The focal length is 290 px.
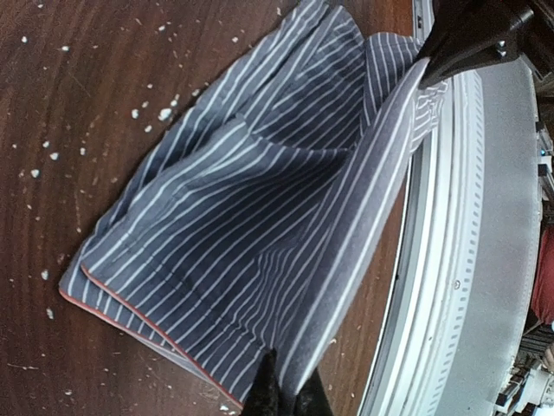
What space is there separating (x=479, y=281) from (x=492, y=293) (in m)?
0.072

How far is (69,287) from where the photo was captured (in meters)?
0.104

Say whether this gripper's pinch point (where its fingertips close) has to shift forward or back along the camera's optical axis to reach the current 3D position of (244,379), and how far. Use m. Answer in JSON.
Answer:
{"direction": "forward", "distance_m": 0.026}

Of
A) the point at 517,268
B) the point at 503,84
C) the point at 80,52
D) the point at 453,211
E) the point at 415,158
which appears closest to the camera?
the point at 80,52

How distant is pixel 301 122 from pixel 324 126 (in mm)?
15

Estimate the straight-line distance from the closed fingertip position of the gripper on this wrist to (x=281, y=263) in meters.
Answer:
0.043

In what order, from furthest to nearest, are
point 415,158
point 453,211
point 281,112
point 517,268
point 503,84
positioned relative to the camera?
1. point 517,268
2. point 503,84
3. point 453,211
4. point 415,158
5. point 281,112

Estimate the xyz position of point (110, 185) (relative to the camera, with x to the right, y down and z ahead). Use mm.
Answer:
(-81, -14, 118)

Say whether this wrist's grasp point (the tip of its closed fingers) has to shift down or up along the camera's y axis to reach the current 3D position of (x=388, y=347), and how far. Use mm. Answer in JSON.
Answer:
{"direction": "down", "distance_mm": 61}

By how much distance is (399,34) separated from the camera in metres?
0.221

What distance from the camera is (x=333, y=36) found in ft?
0.564

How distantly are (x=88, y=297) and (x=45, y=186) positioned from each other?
55 mm

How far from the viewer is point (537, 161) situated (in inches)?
19.77

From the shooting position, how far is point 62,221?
4.18 inches

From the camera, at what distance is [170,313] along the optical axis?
124mm

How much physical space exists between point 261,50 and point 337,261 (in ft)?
0.423

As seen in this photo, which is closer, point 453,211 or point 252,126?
point 252,126

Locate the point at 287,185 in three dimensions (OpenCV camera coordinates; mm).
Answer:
(1, -16, 153)

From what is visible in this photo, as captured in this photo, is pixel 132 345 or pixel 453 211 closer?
pixel 132 345

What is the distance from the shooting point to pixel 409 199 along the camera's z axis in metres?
0.229

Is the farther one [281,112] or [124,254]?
[281,112]

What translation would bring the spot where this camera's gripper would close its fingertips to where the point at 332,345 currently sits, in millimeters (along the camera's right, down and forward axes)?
(32, 37, 94)

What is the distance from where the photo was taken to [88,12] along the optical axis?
0.102 metres

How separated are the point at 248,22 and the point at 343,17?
7.5 cm

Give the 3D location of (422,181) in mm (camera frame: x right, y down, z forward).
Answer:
(125, -32, 243)

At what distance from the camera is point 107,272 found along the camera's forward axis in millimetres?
113

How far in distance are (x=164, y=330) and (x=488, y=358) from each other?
0.502 meters
